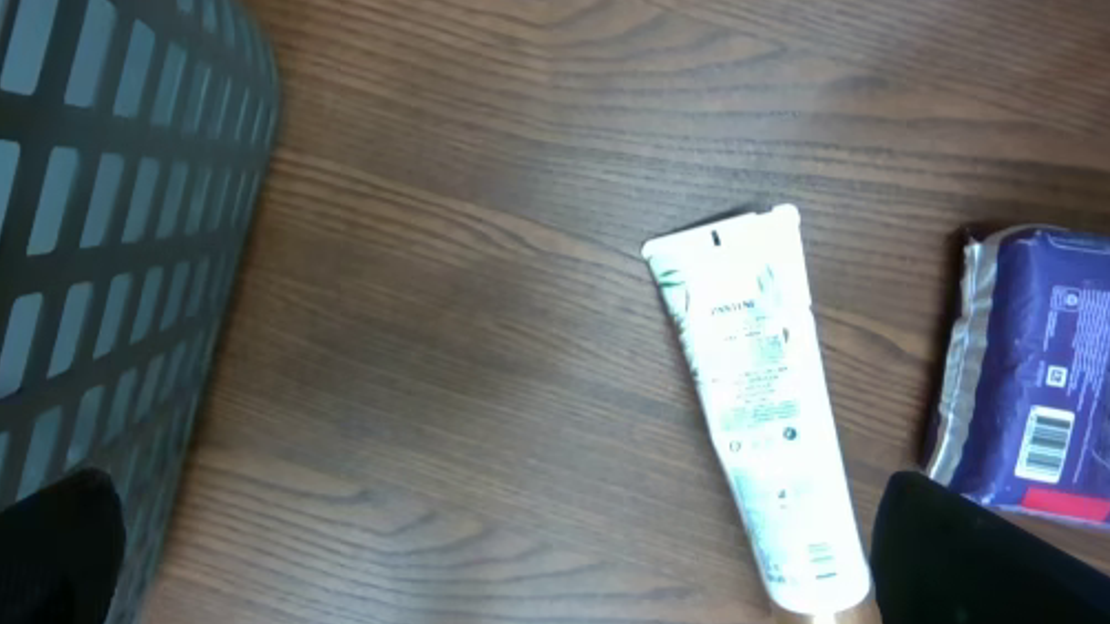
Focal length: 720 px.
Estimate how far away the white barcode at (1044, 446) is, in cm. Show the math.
Physical size ≈ 3.3 cm
Edge pixels: (1036, 481), (1053, 410)
Size in the image = √((1053 − 1036)² + (481 − 410)²) = 73 px
Distance = focal length × physical size / size in the image = 720 × 3.3 / 73 = 32.5 cm
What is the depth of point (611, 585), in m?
0.385
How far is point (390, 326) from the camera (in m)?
0.383
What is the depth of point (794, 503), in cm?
33.3
